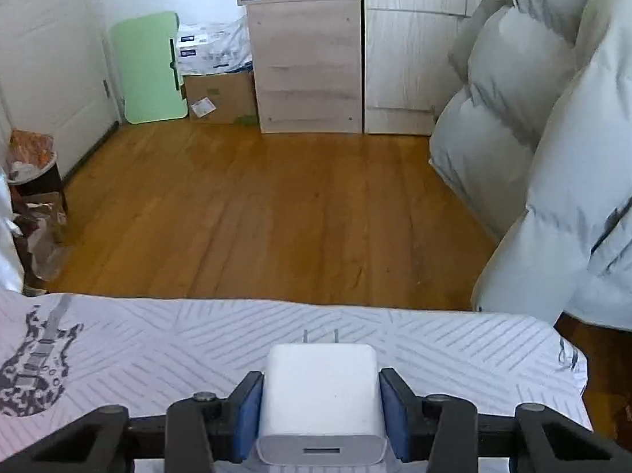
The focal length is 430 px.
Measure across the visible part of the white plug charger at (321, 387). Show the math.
Actual span: about 4.0 cm
Endpoints: (321, 343), (321, 465)
Apparent span = 465 - 343 = 122 px
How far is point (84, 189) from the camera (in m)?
1.615
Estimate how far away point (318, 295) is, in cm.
111.7
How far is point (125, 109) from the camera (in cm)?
207.9
